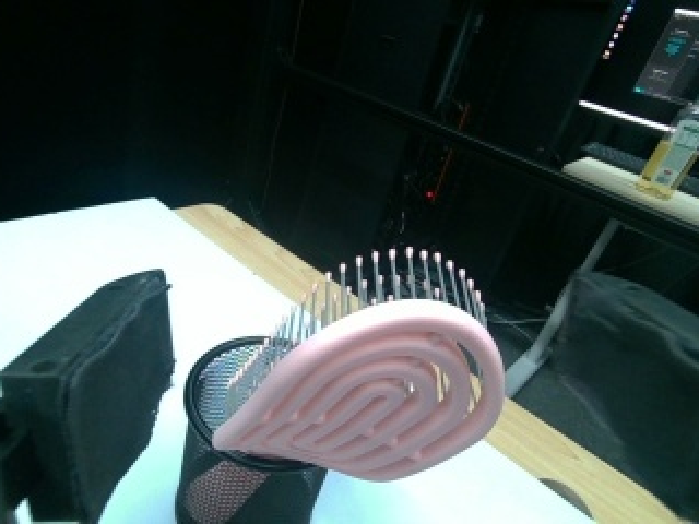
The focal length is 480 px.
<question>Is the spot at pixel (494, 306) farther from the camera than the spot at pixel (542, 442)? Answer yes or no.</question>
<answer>Yes.</answer>
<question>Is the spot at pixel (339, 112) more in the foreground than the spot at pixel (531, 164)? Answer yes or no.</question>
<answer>No.</answer>
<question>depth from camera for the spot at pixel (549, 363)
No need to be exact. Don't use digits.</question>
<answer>Six feet.</answer>
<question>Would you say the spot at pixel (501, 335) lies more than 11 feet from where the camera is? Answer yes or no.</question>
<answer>No.</answer>
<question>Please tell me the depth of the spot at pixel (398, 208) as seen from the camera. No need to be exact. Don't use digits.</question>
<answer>Six feet.</answer>
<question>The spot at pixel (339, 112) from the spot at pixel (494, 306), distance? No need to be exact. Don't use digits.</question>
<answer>Three feet.</answer>
